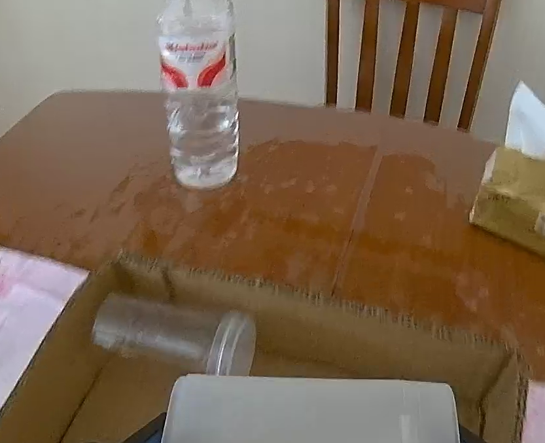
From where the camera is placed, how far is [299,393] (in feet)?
0.389

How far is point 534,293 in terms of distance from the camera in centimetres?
34.5

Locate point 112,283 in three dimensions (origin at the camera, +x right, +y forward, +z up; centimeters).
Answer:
(-10.1, 29.2, -3.6)

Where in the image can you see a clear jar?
(176,331)

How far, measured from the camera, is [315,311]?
0.260m

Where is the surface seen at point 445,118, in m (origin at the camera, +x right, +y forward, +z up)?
(0.410, 1.117, 0.261)

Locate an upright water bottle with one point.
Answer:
[199,79]

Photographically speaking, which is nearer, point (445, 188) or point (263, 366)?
point (263, 366)

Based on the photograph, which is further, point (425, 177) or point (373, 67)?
point (373, 67)

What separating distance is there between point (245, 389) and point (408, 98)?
1.104m

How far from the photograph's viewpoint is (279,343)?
0.948ft

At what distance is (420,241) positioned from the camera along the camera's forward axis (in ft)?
1.286

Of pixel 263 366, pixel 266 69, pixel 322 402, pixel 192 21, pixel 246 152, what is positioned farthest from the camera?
pixel 266 69

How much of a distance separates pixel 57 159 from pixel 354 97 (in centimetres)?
82.4

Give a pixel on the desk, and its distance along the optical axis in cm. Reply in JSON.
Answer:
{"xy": [301, 210], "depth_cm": 42.6}

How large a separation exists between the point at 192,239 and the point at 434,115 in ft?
2.843

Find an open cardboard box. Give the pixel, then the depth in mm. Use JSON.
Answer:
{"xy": [327, 315], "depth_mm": 258}

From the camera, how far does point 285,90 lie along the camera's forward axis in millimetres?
1279

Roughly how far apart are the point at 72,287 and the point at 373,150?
0.317 m

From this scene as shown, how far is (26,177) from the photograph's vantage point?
502mm

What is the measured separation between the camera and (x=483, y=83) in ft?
3.534
